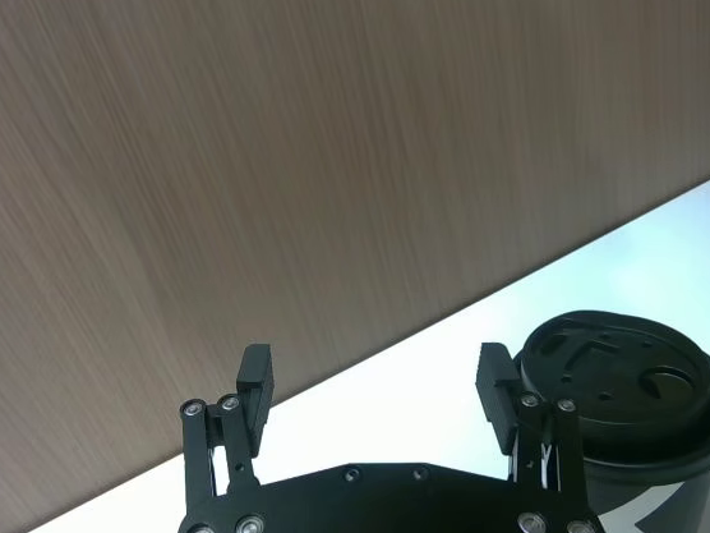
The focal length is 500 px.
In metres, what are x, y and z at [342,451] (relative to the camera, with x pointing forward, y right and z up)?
(0.349, -0.008, -0.128)

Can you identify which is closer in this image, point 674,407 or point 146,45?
point 674,407

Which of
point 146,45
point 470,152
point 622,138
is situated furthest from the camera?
point 622,138

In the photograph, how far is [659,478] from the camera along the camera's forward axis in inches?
6.89

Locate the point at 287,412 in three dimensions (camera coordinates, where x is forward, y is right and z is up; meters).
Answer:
(0.402, -0.053, -0.116)

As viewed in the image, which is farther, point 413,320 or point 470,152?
point 413,320

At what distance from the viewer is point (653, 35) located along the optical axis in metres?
0.46

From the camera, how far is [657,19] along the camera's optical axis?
45.5 centimetres

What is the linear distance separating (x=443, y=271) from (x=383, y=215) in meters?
0.08

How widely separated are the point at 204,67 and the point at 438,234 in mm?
225

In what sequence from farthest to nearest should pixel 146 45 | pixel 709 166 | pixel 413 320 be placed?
pixel 709 166 → pixel 413 320 → pixel 146 45

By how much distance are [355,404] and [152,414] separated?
151mm

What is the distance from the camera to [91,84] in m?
0.29

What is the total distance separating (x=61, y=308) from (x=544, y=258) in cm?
41.3

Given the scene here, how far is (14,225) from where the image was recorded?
29.9 centimetres

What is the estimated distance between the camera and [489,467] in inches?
12.06

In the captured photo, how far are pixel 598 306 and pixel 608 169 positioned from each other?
0.512 feet

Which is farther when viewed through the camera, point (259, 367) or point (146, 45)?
point (146, 45)

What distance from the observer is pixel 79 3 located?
0.912 feet

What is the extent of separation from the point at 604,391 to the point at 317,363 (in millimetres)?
262

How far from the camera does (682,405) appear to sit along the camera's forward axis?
18.0 centimetres

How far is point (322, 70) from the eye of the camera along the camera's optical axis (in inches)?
13.61

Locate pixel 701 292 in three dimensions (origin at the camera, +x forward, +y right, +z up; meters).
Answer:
(0.393, 0.275, -0.020)
